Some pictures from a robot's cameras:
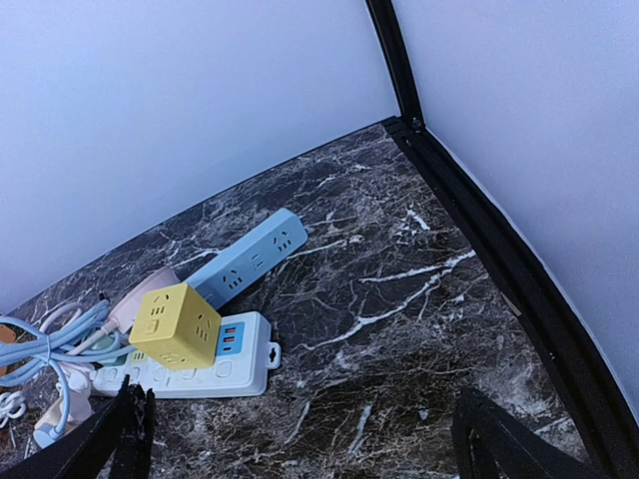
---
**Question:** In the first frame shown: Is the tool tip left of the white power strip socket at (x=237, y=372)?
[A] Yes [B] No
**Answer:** [B] No

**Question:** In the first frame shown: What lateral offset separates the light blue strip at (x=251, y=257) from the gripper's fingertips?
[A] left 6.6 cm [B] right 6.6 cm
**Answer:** [A] left 6.6 cm

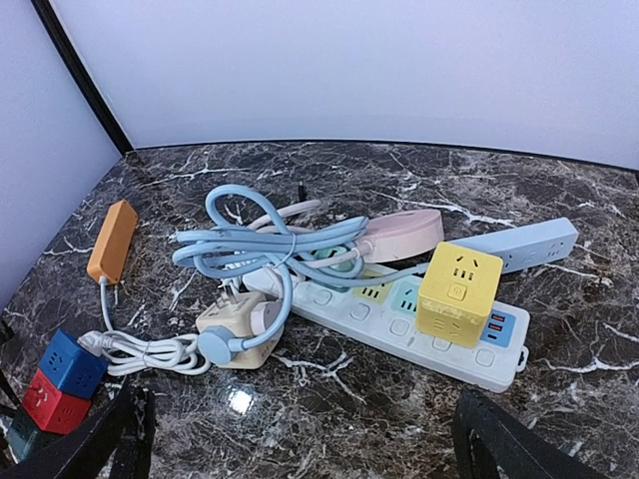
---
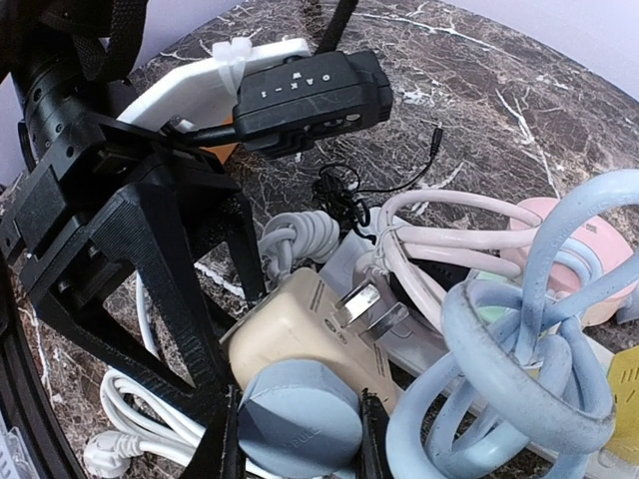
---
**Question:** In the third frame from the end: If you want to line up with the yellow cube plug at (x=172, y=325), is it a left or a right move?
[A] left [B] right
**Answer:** [A] left

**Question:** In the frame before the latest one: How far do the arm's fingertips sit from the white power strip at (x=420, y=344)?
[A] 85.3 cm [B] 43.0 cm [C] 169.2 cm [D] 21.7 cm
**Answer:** [D] 21.7 cm

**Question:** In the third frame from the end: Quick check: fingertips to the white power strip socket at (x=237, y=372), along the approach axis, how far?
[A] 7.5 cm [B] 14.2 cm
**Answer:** [B] 14.2 cm

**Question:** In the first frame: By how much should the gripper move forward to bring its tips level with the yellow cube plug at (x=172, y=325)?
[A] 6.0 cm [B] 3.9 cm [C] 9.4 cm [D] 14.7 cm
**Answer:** [D] 14.7 cm

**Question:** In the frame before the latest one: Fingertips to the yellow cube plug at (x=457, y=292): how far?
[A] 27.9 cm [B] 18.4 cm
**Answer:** [B] 18.4 cm

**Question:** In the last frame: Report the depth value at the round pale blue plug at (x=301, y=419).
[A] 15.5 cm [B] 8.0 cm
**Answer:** [B] 8.0 cm

